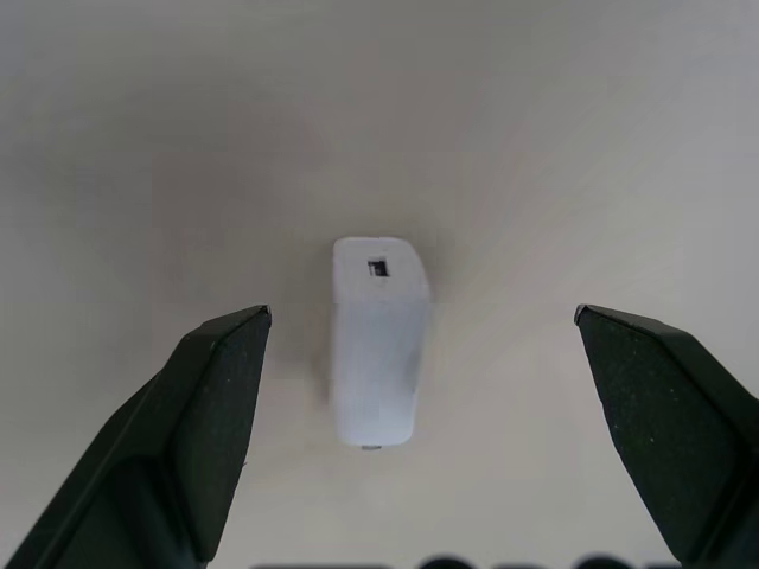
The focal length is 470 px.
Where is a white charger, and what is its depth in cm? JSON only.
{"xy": [378, 343], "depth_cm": 10.7}
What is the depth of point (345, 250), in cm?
11.7
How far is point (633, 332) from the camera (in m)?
0.08
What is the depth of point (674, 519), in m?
0.07
